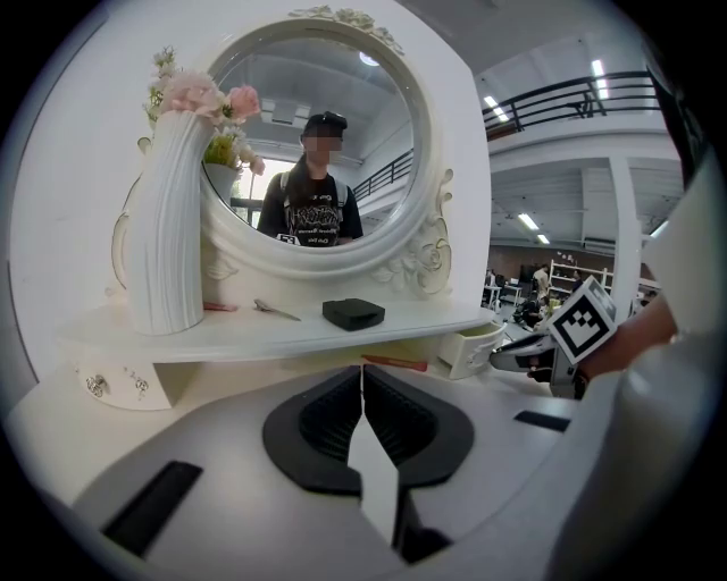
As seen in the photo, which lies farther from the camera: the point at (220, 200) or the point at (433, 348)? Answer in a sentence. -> Of the pair the point at (220, 200) and the point at (433, 348), the one farther out is the point at (433, 348).
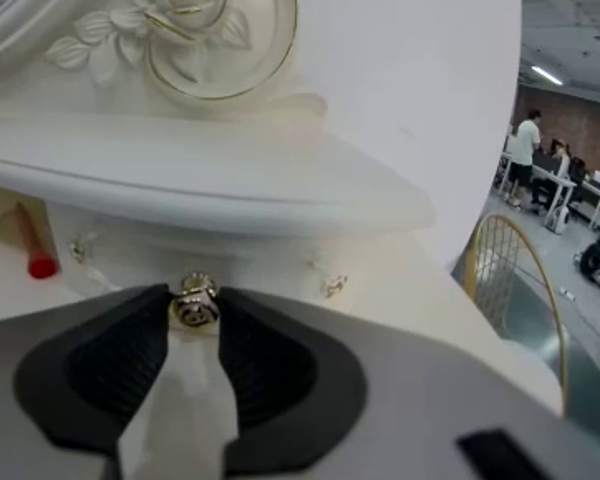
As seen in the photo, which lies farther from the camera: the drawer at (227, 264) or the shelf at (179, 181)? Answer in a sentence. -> Of the pair the drawer at (227, 264) and the shelf at (179, 181), the one farther out is the drawer.
